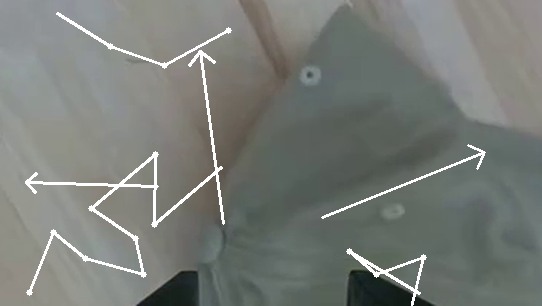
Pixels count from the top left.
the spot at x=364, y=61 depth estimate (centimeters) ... 19.8
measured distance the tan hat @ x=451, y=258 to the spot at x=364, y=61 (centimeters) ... 8.6
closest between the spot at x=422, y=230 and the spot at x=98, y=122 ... spot at x=422, y=230
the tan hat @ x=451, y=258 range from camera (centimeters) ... 20.3
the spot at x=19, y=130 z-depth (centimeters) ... 22.6
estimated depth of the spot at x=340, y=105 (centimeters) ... 19.6
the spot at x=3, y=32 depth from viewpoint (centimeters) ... 22.3
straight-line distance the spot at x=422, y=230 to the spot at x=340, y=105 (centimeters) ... 5.8
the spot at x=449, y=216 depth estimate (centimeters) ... 19.7
